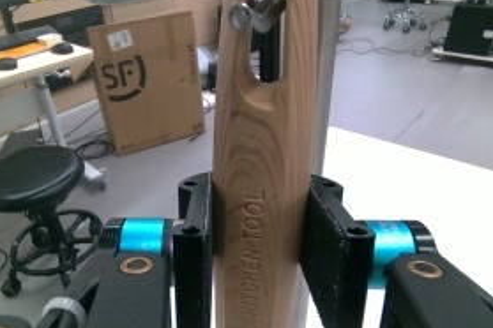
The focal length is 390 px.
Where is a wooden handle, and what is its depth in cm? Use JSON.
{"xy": [264, 111], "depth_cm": 8.6}
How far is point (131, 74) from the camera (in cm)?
188.6
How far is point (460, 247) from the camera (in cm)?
54.1
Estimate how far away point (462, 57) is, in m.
2.85
